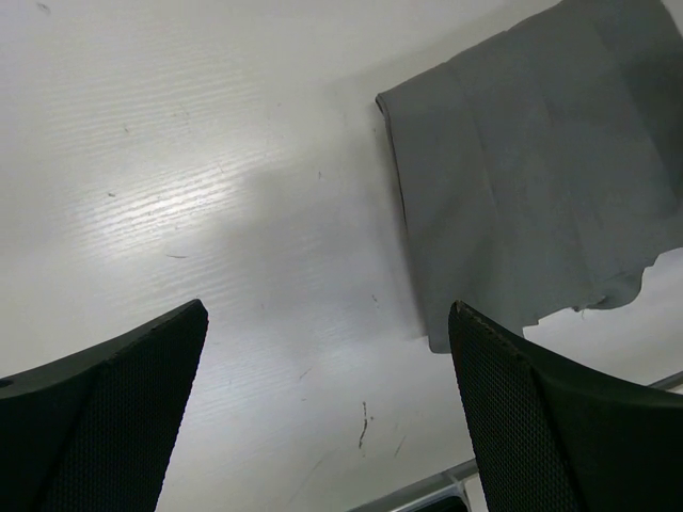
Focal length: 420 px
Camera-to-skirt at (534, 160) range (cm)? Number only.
29
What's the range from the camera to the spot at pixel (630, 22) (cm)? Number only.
28
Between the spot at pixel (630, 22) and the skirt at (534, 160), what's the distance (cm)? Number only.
11
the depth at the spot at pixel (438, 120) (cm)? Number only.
28
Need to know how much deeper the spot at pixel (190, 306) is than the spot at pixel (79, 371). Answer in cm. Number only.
5
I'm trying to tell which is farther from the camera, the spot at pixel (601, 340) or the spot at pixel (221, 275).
spot at pixel (601, 340)
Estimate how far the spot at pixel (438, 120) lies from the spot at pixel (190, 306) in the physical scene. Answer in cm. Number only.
21
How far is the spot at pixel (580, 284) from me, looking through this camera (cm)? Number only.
30
